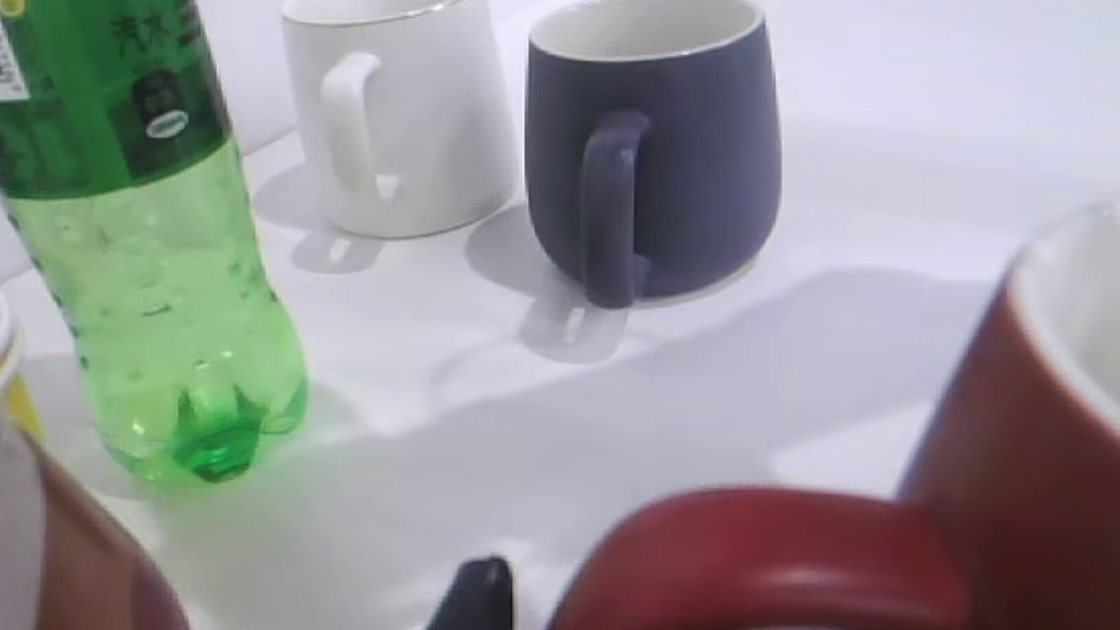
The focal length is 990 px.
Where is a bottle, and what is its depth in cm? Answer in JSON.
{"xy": [59, 15], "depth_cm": 21.8}
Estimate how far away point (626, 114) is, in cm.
30.9
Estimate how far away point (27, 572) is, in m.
0.12
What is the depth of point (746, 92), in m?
0.32
